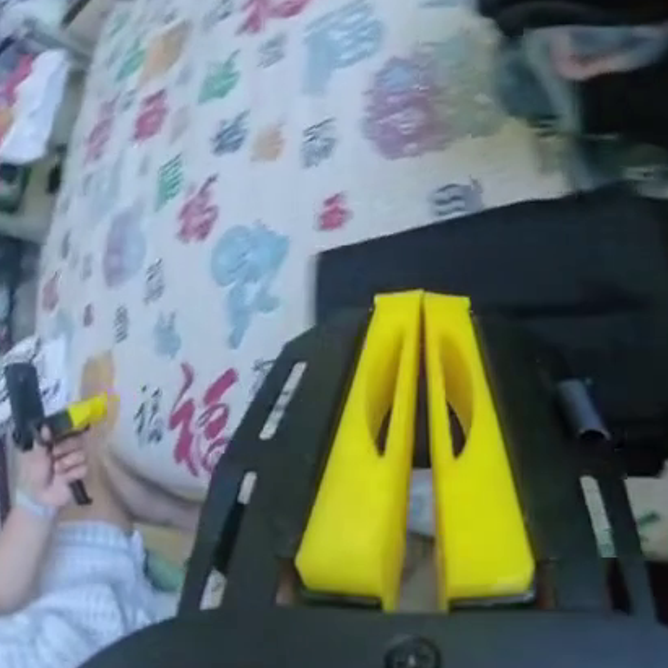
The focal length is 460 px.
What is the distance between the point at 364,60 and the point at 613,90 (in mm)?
351

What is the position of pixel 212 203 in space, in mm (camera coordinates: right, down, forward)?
(-183, -187, 648)

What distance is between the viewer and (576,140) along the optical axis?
33.1 cm

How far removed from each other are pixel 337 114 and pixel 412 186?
0.159m

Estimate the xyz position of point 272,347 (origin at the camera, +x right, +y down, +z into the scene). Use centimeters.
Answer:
(-7.3, 1.5, 53.9)

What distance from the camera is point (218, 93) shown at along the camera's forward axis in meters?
0.690

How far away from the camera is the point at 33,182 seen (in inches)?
92.47

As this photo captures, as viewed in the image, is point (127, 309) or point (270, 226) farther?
point (127, 309)

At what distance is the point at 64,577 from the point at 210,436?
39.2 centimetres

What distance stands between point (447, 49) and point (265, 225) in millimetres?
304

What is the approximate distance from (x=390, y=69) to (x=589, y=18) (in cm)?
32.0

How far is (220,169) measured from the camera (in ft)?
2.127

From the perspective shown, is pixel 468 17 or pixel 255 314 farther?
pixel 255 314

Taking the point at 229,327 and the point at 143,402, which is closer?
the point at 229,327

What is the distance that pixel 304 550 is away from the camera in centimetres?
6.6

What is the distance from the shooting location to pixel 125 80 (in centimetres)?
98.4

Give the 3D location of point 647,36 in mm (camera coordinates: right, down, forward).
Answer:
(183, -183, 195)

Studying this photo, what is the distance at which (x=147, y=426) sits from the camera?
69.8cm

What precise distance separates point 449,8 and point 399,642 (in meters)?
0.581

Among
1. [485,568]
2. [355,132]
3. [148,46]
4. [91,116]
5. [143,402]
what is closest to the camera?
[485,568]

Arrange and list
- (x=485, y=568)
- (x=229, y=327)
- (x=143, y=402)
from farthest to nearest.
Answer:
1. (x=143, y=402)
2. (x=229, y=327)
3. (x=485, y=568)

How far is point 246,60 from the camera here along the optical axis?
0.660 metres

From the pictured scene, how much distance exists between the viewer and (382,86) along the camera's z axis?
1.584ft
